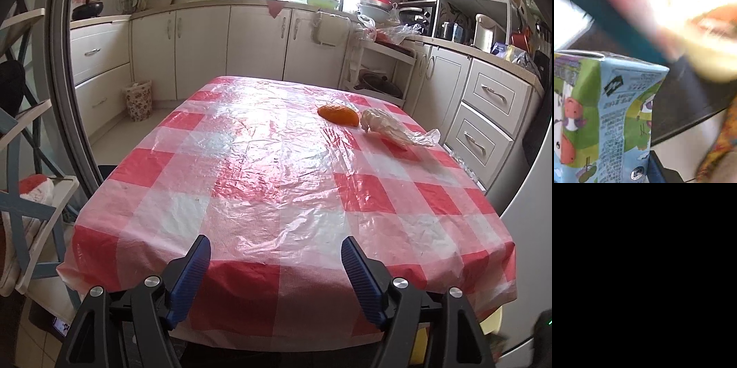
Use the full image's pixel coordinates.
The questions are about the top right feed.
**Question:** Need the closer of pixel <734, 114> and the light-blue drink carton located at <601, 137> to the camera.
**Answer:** It's the light-blue drink carton located at <601, 137>.

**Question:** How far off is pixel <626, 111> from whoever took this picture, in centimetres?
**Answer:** Looks like 9 cm.

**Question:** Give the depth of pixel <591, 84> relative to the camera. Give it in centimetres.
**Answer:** It's 6 cm away.

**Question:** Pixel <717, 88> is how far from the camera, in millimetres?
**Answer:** Somewhere near 359 mm.

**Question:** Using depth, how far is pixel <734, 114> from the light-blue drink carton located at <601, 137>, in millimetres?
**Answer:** Just about 270 mm.

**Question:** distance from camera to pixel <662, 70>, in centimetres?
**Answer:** Approximately 9 cm.

